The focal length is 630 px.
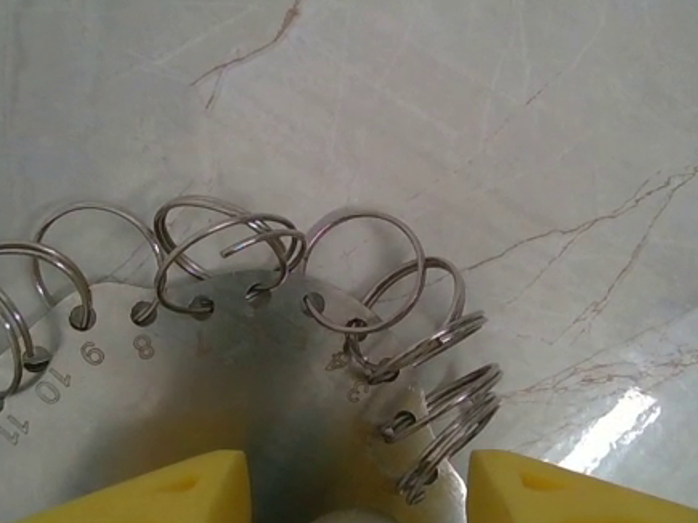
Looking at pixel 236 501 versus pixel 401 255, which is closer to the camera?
pixel 236 501

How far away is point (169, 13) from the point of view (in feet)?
0.381

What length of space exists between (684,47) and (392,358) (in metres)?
0.092

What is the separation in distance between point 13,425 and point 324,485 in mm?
52

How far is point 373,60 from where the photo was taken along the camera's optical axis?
4.77 inches

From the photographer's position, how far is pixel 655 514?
0.071 metres

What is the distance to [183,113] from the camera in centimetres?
11.4

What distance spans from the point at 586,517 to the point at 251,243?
69 mm

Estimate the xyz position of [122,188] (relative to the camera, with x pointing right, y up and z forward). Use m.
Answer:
(-0.040, 0.013, 0.111)

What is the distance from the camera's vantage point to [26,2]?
112mm

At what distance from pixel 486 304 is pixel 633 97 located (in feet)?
0.179

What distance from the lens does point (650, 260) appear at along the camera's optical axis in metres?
0.125

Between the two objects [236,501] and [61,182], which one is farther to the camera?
[61,182]

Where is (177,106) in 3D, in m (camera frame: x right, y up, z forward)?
(-0.031, 0.028, 0.114)

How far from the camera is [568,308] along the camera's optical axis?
121 millimetres

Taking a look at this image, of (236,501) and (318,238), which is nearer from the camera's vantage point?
(236,501)

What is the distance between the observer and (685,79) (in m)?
0.132

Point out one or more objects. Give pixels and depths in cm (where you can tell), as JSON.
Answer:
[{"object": "keyring", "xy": [201, 307]}, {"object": "desk", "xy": [572, 52], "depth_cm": 12.8}]
